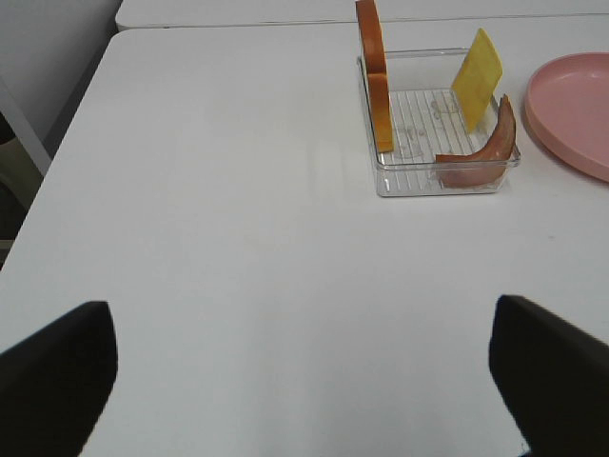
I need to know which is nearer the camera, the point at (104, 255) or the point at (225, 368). The point at (225, 368)
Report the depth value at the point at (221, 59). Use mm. 641 mm
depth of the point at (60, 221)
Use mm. 464 mm
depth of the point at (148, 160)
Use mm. 517 mm
